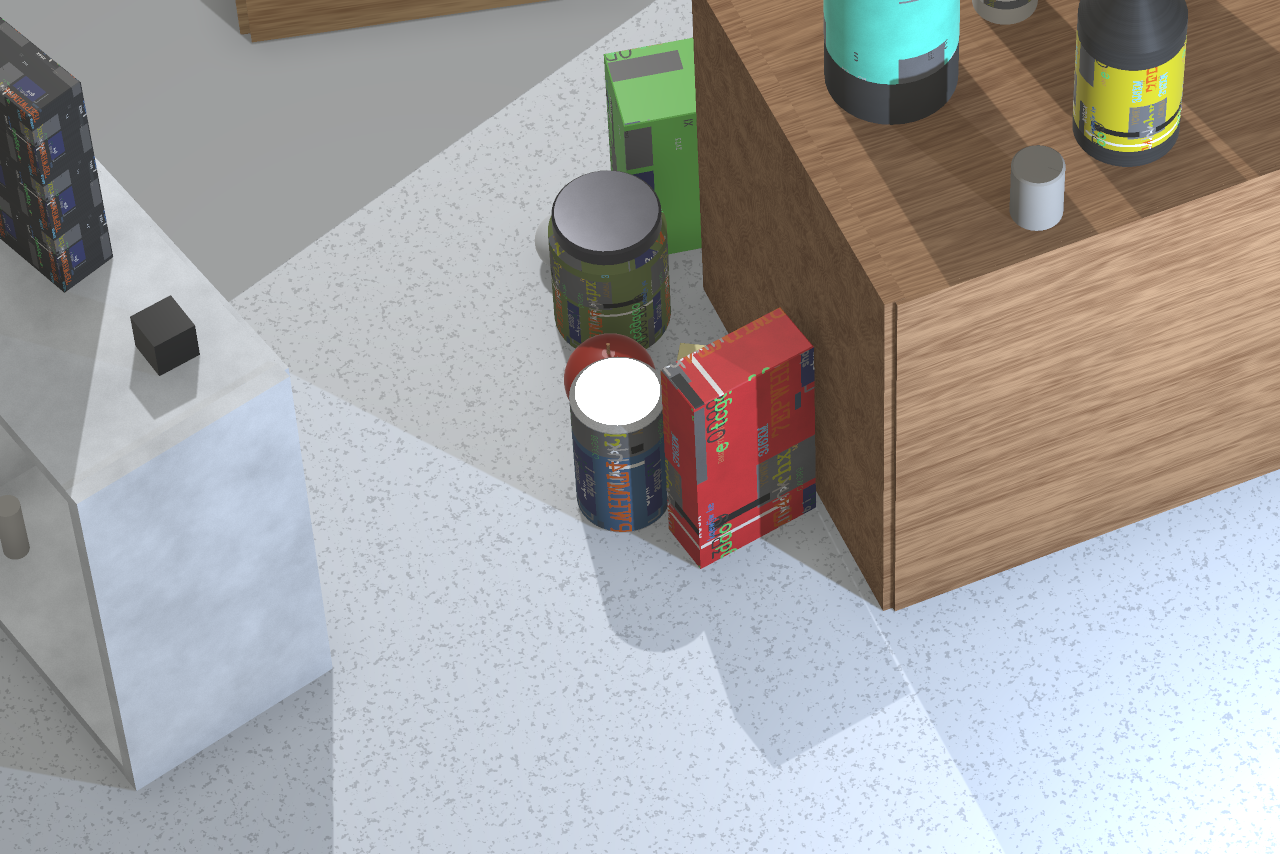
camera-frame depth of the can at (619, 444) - 345 cm.
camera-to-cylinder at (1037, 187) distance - 322 cm.
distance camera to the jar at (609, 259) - 354 cm.
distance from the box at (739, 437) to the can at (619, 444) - 8 cm.
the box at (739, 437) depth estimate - 343 cm.
